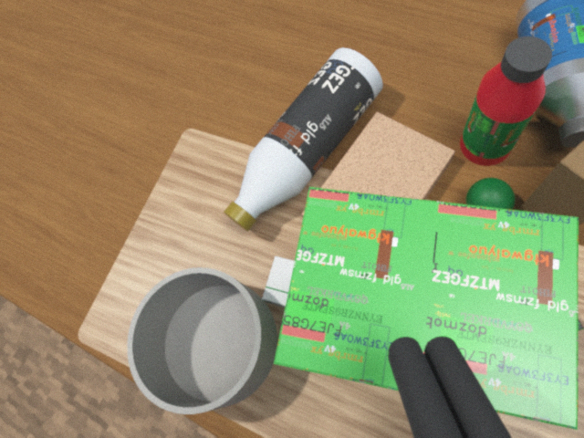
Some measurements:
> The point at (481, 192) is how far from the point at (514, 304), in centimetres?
~24.6 cm
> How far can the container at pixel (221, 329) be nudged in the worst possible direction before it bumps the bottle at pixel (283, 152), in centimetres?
~4.7 cm
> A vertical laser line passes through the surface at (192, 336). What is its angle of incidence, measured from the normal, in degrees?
~0 deg
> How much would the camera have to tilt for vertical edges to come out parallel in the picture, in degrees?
~68 deg
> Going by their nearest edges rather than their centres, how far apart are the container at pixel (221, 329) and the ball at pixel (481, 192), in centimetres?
~20.2 cm
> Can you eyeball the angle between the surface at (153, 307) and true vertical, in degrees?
~0 deg
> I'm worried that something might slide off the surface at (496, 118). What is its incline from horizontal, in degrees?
~90 deg
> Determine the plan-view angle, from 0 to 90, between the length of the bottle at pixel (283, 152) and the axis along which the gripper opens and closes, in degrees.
~51 deg
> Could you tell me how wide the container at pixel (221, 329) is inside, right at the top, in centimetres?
~10.6 cm
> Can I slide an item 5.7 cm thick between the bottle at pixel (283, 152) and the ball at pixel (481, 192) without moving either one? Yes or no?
Yes
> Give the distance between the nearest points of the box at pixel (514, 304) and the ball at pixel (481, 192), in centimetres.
~7.8 cm
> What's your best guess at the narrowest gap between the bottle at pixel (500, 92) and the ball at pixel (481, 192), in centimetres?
~2.3 cm
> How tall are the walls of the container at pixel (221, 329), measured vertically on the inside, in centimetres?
~5.8 cm
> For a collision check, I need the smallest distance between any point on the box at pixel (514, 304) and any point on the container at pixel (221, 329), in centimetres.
~5.5 cm
